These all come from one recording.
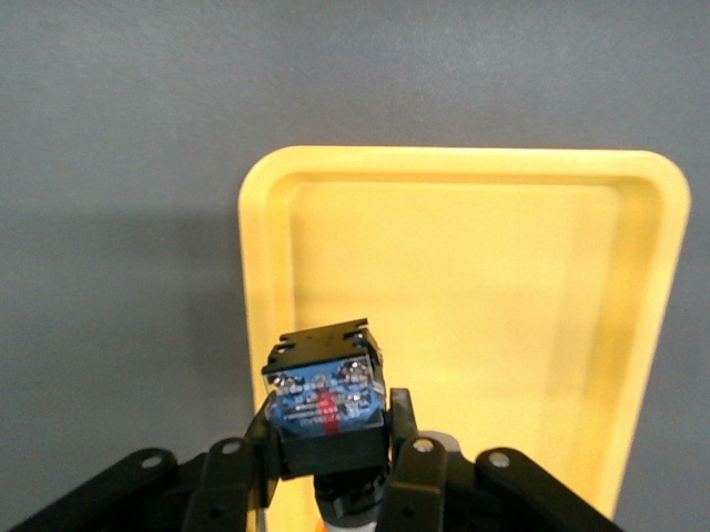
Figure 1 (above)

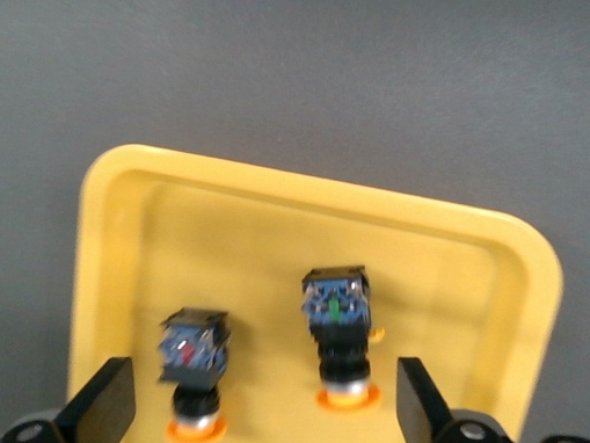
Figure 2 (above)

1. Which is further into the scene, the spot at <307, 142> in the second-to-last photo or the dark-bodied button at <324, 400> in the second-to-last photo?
The spot at <307, 142> in the second-to-last photo is the farther one.
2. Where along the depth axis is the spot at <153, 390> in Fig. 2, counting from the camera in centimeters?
It's roughly 31 cm from the lens.
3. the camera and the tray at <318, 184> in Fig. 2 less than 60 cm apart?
Yes.
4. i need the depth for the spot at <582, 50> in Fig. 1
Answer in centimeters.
Somewhere near 25 cm.
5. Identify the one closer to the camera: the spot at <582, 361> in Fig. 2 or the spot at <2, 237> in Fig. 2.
The spot at <582, 361> in Fig. 2 is closer.
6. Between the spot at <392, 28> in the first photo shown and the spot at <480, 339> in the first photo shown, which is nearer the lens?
I'd say the spot at <392, 28> in the first photo shown.
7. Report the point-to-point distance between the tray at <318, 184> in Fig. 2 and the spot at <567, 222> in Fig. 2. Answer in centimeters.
Close to 14 cm.
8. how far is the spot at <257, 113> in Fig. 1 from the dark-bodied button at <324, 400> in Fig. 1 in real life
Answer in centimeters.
~20 cm
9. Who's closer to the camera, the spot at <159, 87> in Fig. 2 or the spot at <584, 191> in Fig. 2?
Looks like the spot at <584, 191> in Fig. 2.
